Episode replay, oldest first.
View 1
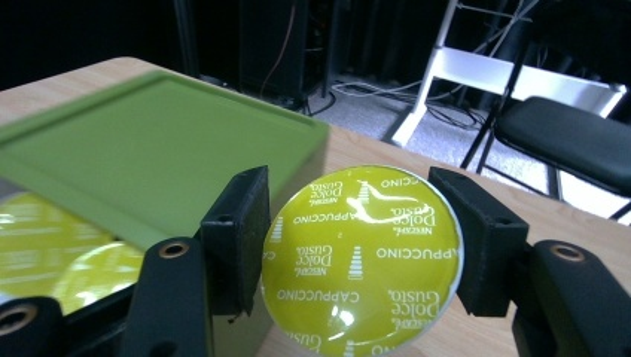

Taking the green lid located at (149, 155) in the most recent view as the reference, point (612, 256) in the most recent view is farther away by 155 millimetres.
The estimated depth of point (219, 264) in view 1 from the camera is 73 millimetres.
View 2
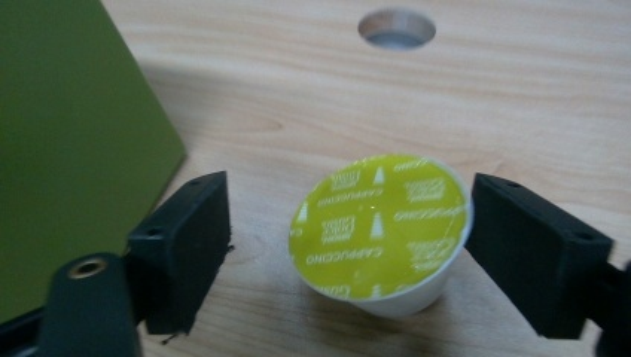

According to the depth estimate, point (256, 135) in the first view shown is 188 millimetres from the camera.
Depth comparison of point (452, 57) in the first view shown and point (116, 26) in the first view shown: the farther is point (452, 57) in the first view shown.
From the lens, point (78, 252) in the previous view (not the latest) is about 166 millimetres away.
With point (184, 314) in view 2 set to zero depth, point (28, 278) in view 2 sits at 24 millimetres.
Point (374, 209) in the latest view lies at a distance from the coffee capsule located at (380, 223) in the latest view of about 6 millimetres.
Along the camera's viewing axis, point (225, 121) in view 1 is 196 millimetres out.
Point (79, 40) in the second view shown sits 95 millimetres from the camera.
